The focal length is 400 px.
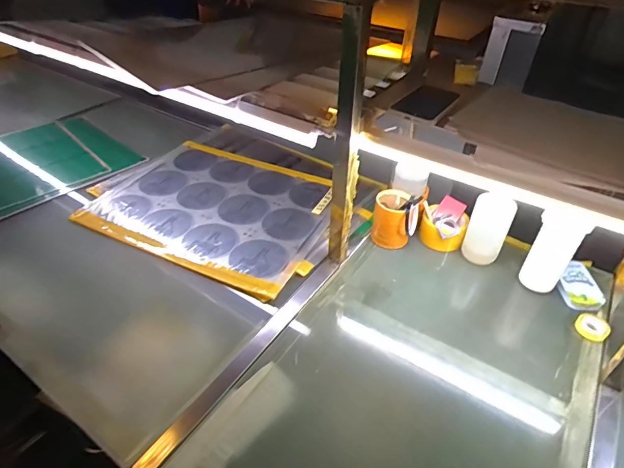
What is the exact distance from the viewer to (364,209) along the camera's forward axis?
95.0 cm

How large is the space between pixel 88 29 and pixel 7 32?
0.787 feet

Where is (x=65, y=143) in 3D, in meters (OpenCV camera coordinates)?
(-0.693, -0.256, 1.138)

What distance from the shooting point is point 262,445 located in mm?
566

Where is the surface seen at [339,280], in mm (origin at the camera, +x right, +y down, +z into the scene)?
(55, 92, 802)

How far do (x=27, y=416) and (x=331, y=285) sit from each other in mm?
830

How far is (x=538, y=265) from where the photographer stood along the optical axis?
787 millimetres

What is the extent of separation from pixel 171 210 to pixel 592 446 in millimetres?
877

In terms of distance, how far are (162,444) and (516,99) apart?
106.4 cm

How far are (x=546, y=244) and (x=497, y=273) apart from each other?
122 mm

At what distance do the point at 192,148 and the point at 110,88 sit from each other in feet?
1.29

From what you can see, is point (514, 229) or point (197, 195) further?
point (197, 195)

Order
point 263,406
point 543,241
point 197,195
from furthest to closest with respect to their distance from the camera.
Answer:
point 197,195
point 543,241
point 263,406

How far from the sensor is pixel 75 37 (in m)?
1.05

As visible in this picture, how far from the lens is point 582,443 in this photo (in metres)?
0.58

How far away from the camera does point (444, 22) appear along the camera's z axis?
1.48m

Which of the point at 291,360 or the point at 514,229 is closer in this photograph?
the point at 291,360

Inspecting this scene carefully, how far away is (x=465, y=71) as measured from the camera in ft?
5.54

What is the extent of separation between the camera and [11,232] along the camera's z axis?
2.759 ft

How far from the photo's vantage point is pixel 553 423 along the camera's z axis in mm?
604

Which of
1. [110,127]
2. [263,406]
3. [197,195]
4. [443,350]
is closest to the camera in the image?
[263,406]

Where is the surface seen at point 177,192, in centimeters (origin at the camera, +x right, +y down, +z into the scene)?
(-32.6, -10.1, 98.2)

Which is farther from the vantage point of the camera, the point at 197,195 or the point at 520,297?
the point at 197,195
